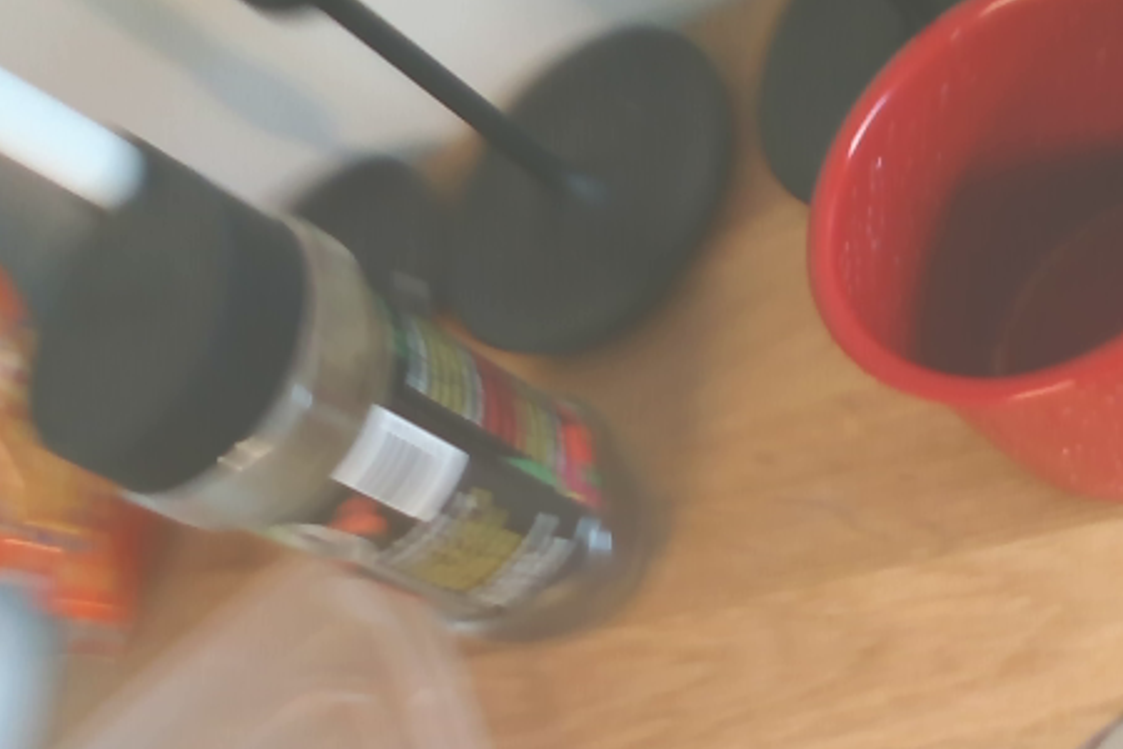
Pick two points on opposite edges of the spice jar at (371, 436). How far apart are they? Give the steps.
Actual size ~ 16.3 cm
Edges: (66, 284), (639, 571)
Size in the image = sqrt((639 - 66)**2 + (571 - 284)**2) = 641 px
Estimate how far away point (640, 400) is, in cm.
43.8
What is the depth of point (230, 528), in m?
0.344
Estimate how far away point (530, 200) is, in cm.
48.2
